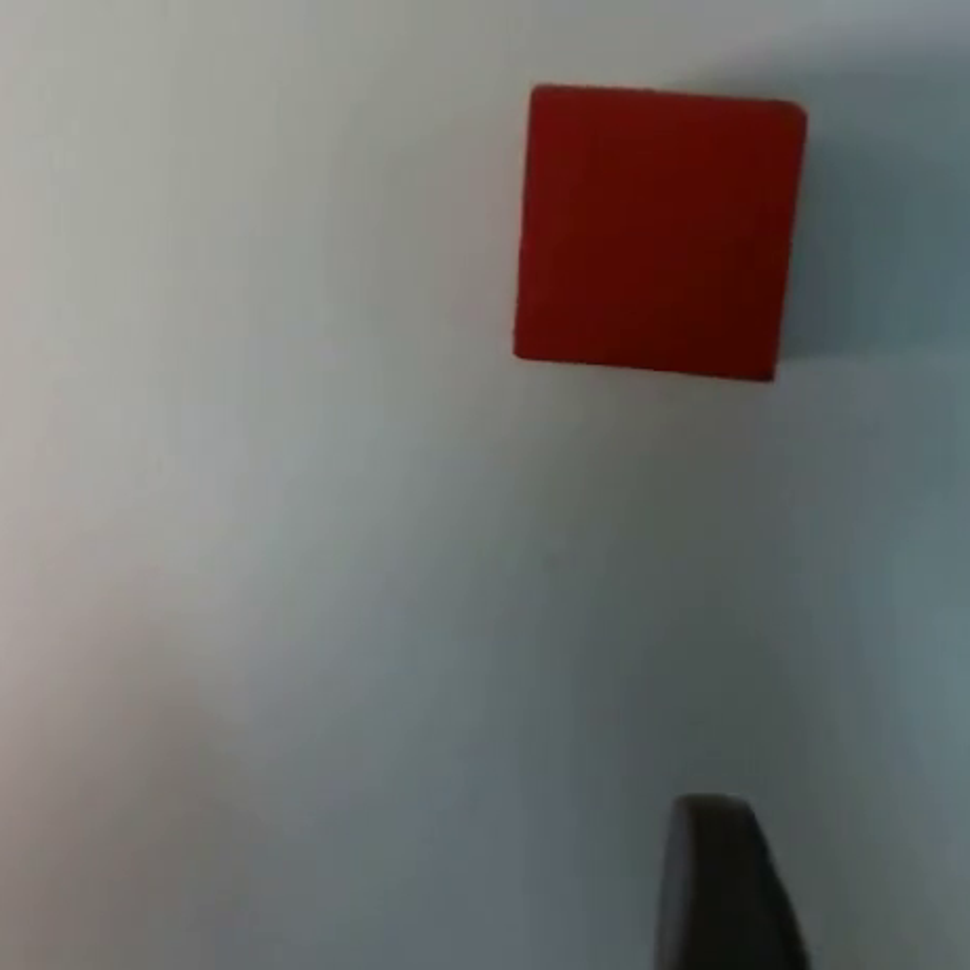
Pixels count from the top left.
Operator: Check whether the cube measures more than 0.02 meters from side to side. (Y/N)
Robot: Y
